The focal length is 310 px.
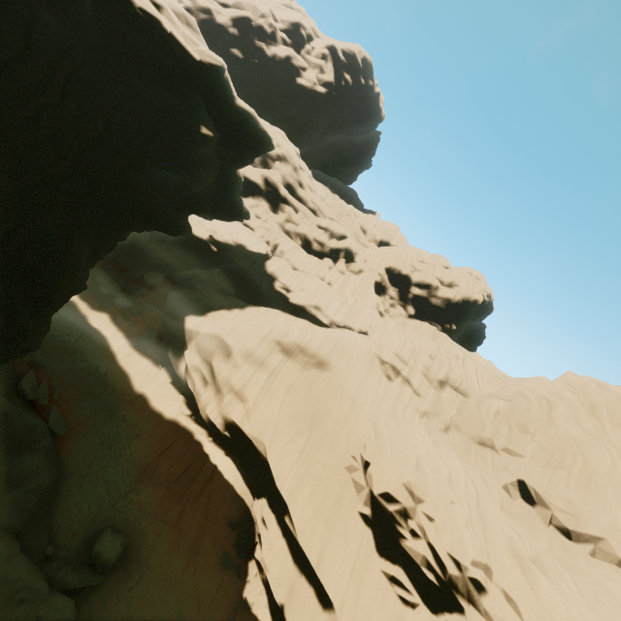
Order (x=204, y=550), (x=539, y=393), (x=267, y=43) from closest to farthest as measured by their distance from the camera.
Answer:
(x=204, y=550) < (x=539, y=393) < (x=267, y=43)

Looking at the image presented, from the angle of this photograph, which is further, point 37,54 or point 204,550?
point 204,550

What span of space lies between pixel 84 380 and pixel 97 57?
17.7 m

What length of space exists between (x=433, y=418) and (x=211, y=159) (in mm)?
21315

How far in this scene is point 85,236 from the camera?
12.2m

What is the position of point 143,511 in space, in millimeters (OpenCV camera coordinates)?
(-8760, 10537, 16250)

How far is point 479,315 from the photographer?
4506 cm

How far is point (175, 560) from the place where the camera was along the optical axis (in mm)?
15383

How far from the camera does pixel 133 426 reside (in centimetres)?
2003

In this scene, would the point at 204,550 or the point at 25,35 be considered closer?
the point at 25,35

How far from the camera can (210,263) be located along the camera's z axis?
95.6ft

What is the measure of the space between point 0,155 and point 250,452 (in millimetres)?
18720

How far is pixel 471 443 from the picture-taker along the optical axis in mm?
21312

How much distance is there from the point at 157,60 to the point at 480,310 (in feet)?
149

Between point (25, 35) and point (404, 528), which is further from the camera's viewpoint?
point (404, 528)

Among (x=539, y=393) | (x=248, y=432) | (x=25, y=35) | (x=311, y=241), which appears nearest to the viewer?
(x=25, y=35)

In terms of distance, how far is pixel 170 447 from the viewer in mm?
19969

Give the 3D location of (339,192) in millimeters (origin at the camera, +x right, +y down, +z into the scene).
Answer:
(5332, -21963, 57844)

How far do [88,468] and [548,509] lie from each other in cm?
2510

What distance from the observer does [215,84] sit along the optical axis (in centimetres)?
1297

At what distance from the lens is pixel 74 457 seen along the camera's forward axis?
51.3ft

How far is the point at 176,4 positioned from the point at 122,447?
71.2 ft

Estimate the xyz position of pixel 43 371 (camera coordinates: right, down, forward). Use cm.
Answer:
(-1395, 316, 1620)
